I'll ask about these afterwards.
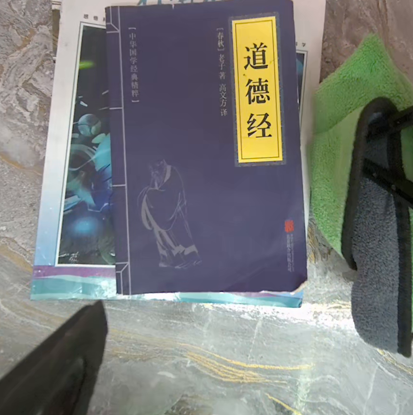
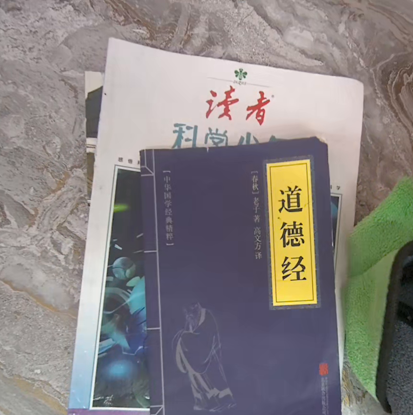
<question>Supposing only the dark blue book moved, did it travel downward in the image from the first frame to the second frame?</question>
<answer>yes</answer>
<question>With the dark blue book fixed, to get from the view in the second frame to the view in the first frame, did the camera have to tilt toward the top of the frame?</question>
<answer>no</answer>
